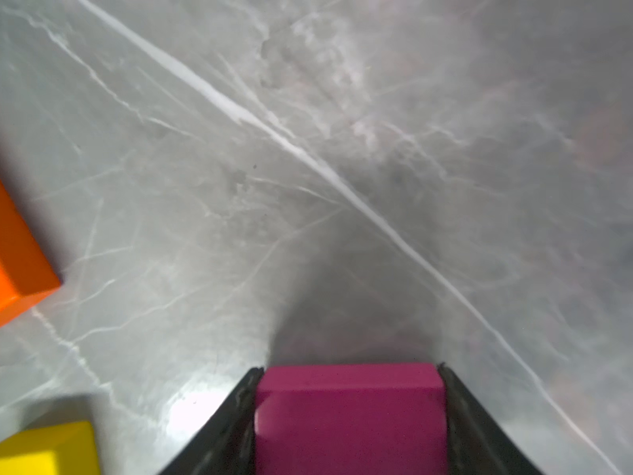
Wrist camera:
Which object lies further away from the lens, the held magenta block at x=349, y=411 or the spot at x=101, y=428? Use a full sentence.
Of the held magenta block at x=349, y=411 and the spot at x=101, y=428, the one farther from the camera is the spot at x=101, y=428.
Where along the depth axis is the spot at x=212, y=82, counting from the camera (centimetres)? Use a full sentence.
From the viewpoint of this photo, the spot at x=212, y=82 is 10.3 cm away.
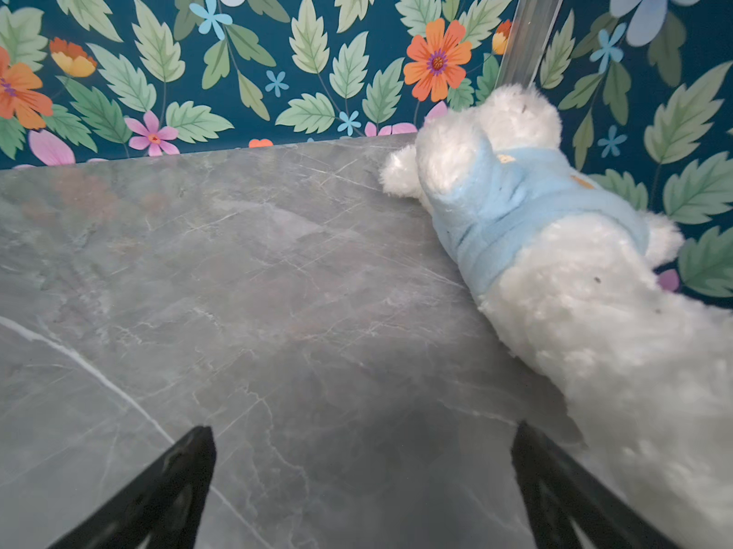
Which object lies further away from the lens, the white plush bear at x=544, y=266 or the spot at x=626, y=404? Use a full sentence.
Of the white plush bear at x=544, y=266 and the spot at x=626, y=404, the one farther from the camera is the white plush bear at x=544, y=266.
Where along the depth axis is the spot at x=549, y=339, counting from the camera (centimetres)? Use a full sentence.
From the viewpoint of this photo, the spot at x=549, y=339 is 14.8 cm away.
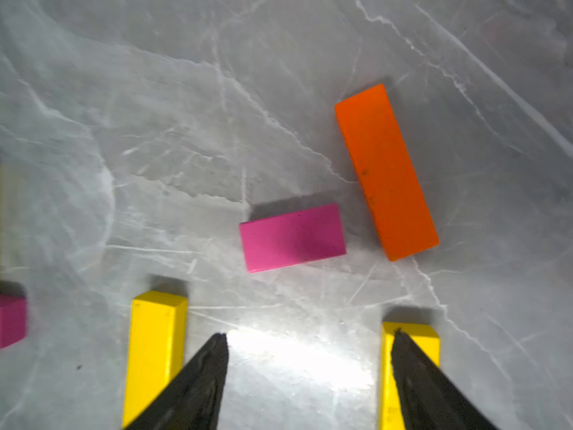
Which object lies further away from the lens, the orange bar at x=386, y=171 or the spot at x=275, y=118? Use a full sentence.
Of the orange bar at x=386, y=171 and the spot at x=275, y=118, the one farther from the camera is the spot at x=275, y=118.
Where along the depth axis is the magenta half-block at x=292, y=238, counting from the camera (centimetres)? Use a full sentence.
From the viewpoint of this photo, the magenta half-block at x=292, y=238 is 14.2 cm away.
